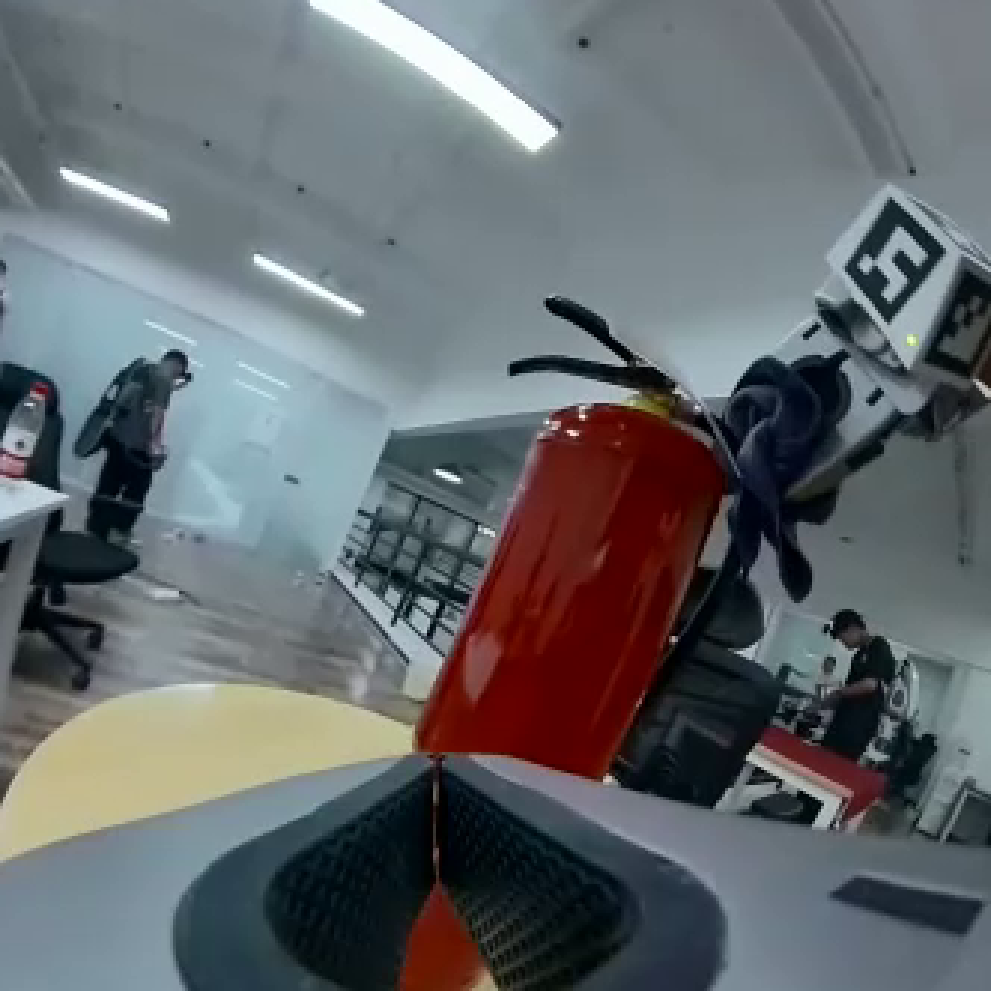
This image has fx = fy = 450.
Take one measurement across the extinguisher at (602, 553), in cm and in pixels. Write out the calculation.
Real size ~ 11.9 cm
Edges: (503, 527), (691, 576)
Size in the image = sqrt((691 - 503)**2 + (576 - 527)**2) = 194 px
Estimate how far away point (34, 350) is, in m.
3.890
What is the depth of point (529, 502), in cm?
27.2
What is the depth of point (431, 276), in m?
4.747
